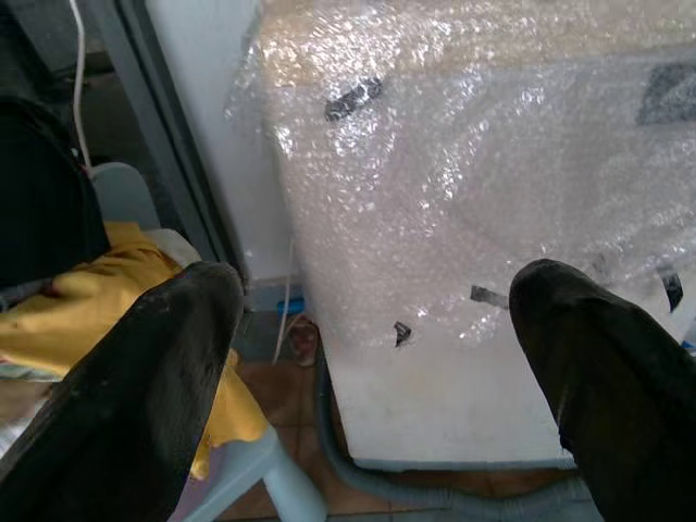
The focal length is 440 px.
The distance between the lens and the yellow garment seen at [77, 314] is 0.328 m.
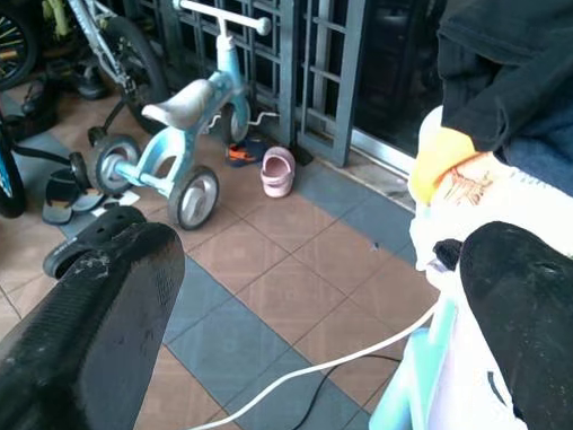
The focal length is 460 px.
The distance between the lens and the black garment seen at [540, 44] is 0.266 m.
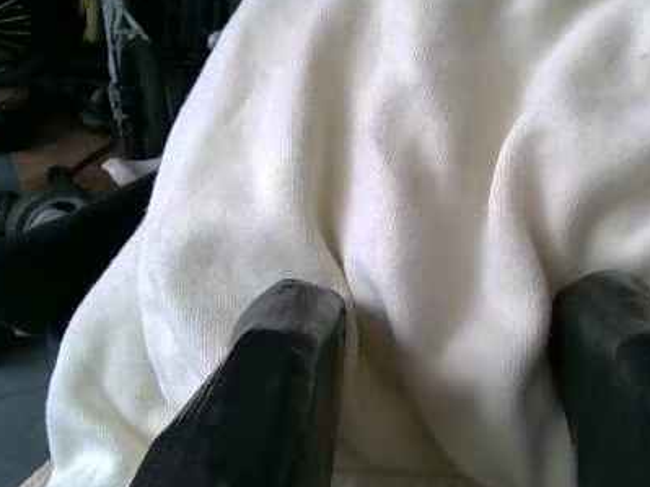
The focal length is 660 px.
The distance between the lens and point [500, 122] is 0.104 m.
